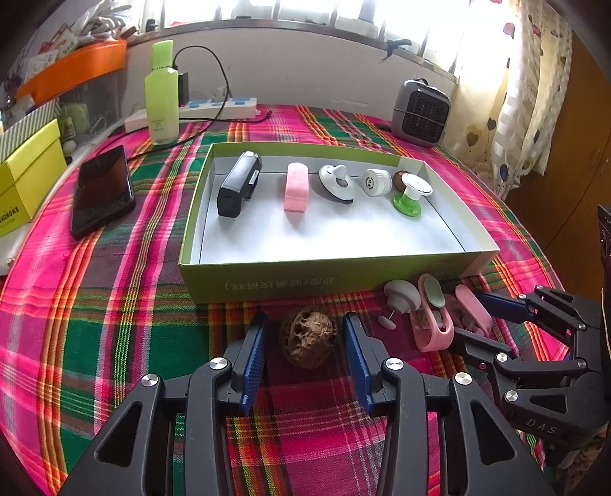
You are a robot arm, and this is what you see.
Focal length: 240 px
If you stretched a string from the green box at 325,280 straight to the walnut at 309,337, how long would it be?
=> Roughly 36 millimetres.
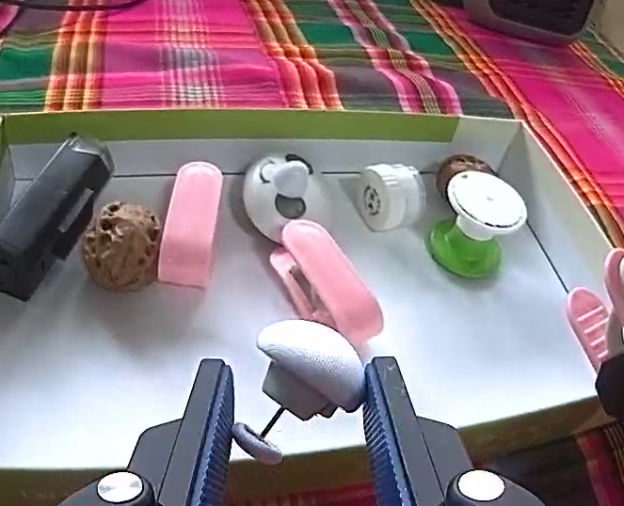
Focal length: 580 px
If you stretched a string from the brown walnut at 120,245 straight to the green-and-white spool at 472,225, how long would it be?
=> Roughly 130 millimetres.
